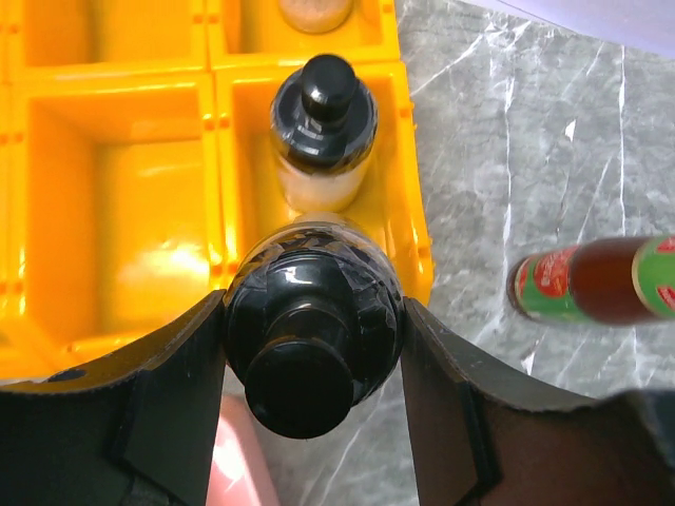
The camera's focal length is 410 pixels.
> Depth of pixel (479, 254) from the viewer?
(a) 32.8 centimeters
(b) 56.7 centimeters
a
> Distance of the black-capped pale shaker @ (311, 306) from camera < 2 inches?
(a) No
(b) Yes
a
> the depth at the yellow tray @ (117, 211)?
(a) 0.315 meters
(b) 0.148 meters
a
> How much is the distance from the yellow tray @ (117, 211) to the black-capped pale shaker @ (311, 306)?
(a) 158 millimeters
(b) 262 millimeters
b
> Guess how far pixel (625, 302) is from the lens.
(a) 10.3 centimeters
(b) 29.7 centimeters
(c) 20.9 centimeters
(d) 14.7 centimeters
c
